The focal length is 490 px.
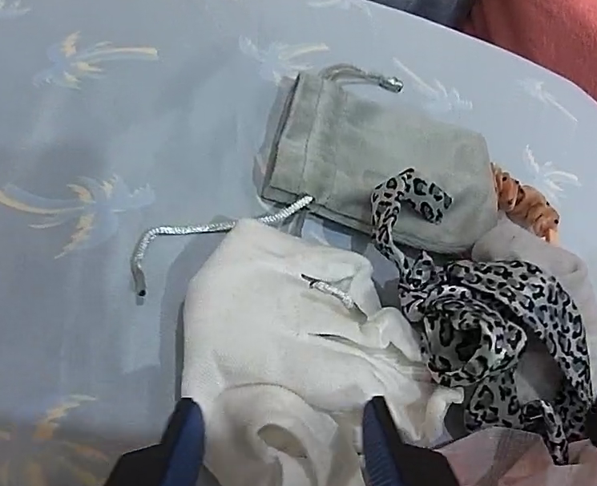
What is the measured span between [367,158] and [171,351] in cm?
11.1

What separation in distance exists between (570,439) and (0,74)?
269 millimetres

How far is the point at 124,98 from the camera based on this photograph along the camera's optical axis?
7.68 inches

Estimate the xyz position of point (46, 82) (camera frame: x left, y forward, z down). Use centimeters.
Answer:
(11.0, 18.9, -7.3)

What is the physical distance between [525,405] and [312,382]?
0.238 ft

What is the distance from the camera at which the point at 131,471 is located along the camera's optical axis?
83 millimetres

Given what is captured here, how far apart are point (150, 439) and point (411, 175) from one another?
0.432 ft

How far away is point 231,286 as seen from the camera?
0.135 metres

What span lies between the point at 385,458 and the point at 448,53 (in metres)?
0.283

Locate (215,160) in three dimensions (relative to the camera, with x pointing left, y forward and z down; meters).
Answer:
(0.032, 0.190, -0.032)

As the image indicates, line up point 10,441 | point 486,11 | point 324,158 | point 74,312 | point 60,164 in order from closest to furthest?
1. point 10,441
2. point 74,312
3. point 60,164
4. point 324,158
5. point 486,11

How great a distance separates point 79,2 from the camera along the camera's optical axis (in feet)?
0.744

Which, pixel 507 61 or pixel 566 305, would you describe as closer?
pixel 566 305

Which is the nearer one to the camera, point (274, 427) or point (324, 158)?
point (274, 427)

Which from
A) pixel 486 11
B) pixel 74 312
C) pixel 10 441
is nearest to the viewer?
pixel 10 441

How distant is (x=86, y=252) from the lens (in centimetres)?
15.3

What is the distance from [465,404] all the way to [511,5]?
0.551m

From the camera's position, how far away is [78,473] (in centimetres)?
11.6

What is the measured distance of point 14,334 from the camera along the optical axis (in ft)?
0.428

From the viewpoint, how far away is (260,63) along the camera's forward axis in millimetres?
231

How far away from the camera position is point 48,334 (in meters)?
0.134

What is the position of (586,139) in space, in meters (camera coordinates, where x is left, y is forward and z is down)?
(-0.211, 0.314, -0.080)
